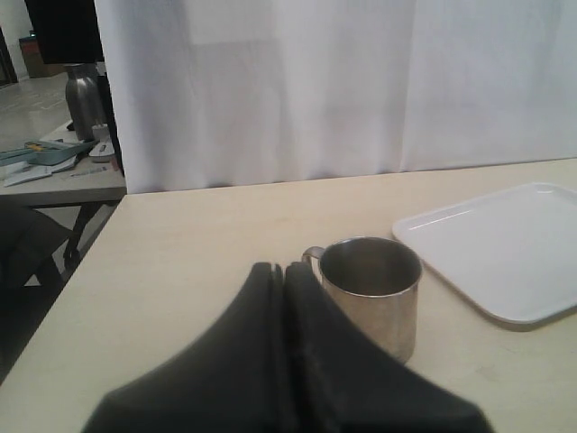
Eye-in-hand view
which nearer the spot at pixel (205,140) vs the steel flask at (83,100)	The spot at pixel (205,140).
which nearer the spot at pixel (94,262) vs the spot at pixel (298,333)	The spot at pixel (298,333).
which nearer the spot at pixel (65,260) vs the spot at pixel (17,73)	The spot at pixel (65,260).
